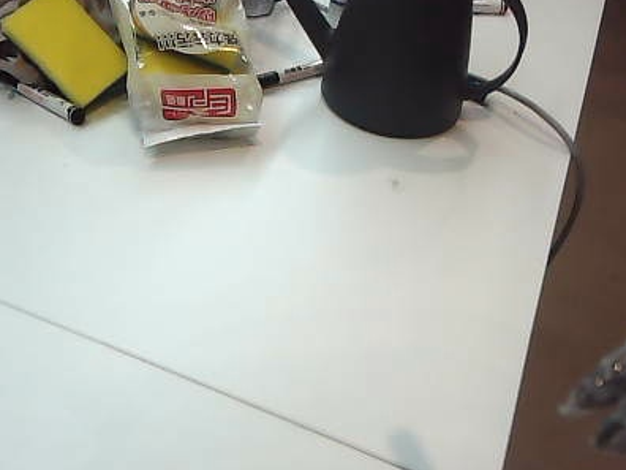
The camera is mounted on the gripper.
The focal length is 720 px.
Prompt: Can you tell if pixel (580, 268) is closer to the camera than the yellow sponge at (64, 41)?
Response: no

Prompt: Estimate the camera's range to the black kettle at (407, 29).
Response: 26.4 inches

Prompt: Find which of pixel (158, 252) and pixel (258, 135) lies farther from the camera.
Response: pixel (258, 135)

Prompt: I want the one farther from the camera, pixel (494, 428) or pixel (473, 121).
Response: pixel (473, 121)

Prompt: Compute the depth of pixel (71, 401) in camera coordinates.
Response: 18.6 inches

